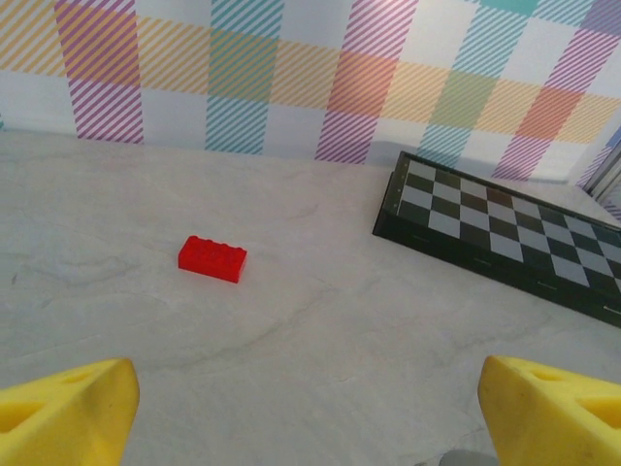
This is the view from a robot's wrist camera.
> Is the surface at x=430, y=329 set back farther from the camera than the surface at x=520, y=56?
No
> The surface at x=37, y=110 — depth?
50.2 centimetres
> distance from camera to the surface at x=412, y=30?
51.9 centimetres
> what is distance of the surface at x=509, y=352 to the camera
39.7 centimetres
> Depth check: which is nearer the camera, the surface at x=50, y=387 or the surface at x=428, y=36?
The surface at x=50, y=387
> what is distance between the surface at x=509, y=352 and the surface at x=520, y=56
44.6 centimetres
